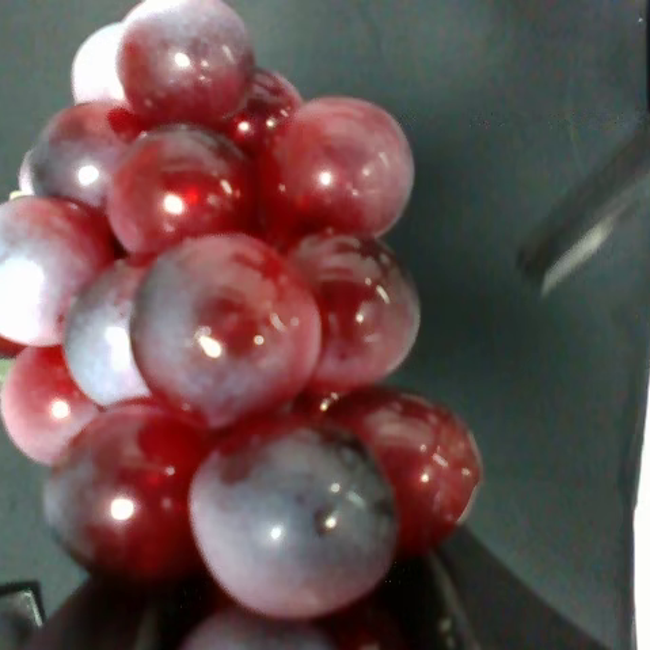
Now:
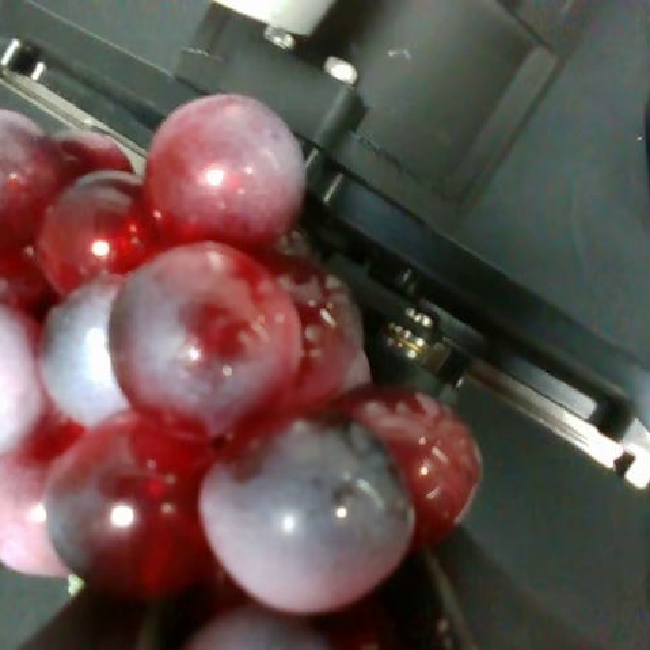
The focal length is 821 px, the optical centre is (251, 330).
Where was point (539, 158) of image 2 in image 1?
[535, 35]
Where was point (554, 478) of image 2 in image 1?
[530, 371]
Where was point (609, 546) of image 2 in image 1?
[582, 439]
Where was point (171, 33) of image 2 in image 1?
out of view
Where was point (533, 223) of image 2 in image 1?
[525, 105]
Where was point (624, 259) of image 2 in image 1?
[617, 146]
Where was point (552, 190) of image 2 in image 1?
[547, 70]
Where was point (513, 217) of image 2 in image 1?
[504, 99]
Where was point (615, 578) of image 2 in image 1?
[585, 471]
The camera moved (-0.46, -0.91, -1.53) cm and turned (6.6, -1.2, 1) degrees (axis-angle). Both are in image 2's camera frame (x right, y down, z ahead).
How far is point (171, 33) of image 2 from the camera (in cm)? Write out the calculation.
In image 1: out of view, so can't triangulate
Depth ≈ 48.8 cm
